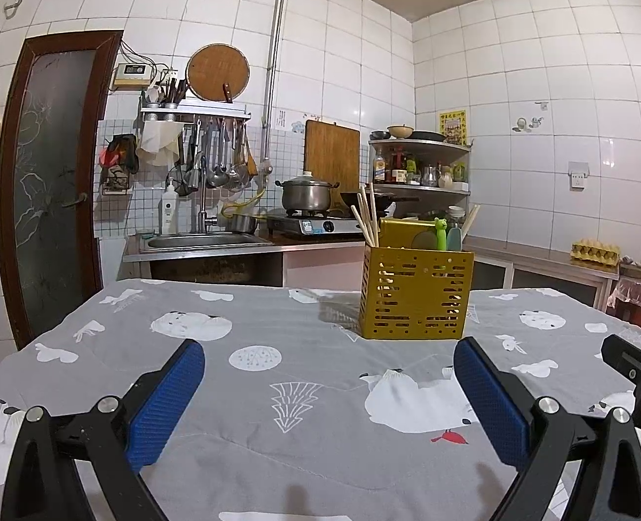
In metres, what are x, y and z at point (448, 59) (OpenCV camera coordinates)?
(1.043, -1.647, 1.932)

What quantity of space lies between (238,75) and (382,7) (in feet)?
5.232

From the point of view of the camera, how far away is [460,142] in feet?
6.575

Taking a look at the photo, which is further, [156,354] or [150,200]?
[150,200]

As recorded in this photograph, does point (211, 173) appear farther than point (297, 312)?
Yes

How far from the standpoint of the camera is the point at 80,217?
116.8 centimetres

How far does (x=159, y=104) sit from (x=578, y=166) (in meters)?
2.380

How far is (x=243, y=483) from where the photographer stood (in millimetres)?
162

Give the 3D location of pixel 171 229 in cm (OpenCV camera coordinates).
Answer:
(-74.8, -15.5, 139.6)

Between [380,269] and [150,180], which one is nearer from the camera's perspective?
[380,269]

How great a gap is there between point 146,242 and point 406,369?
116.6 centimetres

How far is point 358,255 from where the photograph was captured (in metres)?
1.487

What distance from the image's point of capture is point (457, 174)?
2.004 metres

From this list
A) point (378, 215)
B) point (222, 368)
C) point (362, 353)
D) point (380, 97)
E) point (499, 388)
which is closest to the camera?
point (499, 388)

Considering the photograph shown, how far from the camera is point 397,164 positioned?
2033 millimetres

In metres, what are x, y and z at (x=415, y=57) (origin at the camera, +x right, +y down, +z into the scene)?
(0.843, -1.820, 2.199)

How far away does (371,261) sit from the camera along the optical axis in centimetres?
39.6

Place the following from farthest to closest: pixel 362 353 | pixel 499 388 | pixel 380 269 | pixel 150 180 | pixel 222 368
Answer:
pixel 150 180
pixel 380 269
pixel 362 353
pixel 222 368
pixel 499 388

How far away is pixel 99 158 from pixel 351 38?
1.889 metres

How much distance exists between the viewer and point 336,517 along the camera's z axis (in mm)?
139

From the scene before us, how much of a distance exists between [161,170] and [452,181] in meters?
1.836

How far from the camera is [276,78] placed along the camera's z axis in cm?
159.7

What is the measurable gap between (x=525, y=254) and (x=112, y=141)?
2.115 metres
